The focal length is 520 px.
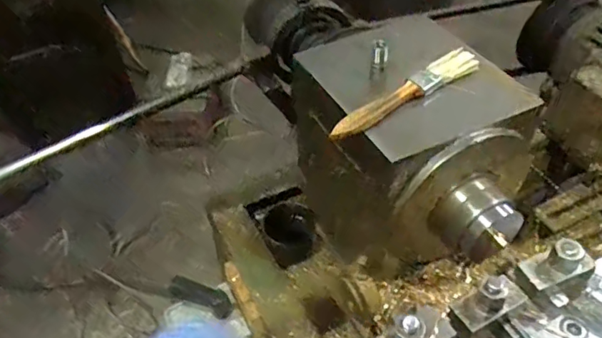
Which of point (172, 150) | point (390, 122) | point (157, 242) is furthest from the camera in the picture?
point (172, 150)

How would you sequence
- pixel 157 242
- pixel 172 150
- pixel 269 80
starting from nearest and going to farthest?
pixel 269 80, pixel 157 242, pixel 172 150

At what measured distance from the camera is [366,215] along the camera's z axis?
19.22 inches

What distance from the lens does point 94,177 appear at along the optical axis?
174.4 cm

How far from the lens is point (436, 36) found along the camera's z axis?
0.537 m

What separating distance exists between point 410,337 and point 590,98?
0.404 metres

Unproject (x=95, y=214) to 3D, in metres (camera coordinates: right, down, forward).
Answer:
(-0.691, 0.155, 1.762)

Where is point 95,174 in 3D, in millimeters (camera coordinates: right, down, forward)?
(-684, 18, 1743)

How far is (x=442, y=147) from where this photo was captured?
41.5 centimetres

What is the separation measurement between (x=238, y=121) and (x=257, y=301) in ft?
4.442

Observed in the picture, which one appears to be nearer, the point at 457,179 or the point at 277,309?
the point at 457,179

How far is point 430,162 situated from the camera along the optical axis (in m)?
0.416

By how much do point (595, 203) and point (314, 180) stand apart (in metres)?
0.360

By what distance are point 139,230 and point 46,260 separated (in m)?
0.297

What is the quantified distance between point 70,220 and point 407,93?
155.7 centimetres

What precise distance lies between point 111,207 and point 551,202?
1.491m

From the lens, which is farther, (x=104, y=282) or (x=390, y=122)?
(x=104, y=282)

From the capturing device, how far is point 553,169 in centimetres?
72.7

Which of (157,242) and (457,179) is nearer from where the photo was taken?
(457,179)

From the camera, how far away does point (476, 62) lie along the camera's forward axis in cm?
47.2

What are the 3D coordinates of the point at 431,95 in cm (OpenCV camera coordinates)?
(11.4, -6.4, 45.6)

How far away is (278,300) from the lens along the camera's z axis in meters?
0.669

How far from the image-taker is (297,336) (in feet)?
2.068
